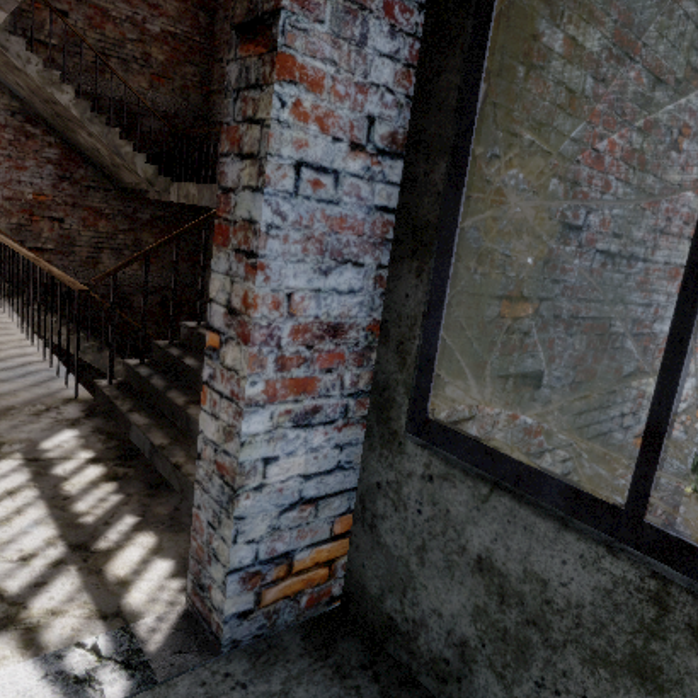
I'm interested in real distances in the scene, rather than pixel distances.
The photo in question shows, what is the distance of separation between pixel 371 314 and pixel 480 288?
1.97ft

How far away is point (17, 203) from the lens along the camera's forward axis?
1006cm

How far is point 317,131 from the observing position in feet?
5.33

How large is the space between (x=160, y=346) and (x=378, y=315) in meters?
2.64

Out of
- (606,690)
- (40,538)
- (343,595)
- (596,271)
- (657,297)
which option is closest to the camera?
(606,690)

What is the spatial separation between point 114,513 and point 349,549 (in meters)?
1.23

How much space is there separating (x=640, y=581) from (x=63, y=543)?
224 centimetres

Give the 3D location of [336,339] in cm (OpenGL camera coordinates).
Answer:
(-4, 3, -186)

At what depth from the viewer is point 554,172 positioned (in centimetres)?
239

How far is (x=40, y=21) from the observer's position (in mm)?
9588

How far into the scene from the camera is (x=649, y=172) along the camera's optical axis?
2942 millimetres

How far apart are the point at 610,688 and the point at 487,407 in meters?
1.32

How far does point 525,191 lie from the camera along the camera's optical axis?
2.30 meters

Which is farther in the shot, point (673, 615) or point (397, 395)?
point (397, 395)

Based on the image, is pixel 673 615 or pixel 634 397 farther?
pixel 634 397

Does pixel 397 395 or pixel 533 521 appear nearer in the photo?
pixel 533 521

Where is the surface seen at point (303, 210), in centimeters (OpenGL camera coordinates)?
(-13, 42, -166)

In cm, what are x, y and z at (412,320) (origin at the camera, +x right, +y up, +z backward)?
(22, 10, -184)

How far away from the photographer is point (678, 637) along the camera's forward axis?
3.95 feet

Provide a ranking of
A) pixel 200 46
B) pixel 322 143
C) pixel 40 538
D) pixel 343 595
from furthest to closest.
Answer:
pixel 200 46 > pixel 40 538 > pixel 343 595 > pixel 322 143

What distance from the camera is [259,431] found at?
177 centimetres

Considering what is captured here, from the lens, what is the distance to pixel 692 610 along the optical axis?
3.86 ft

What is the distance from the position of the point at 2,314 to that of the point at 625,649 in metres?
6.87
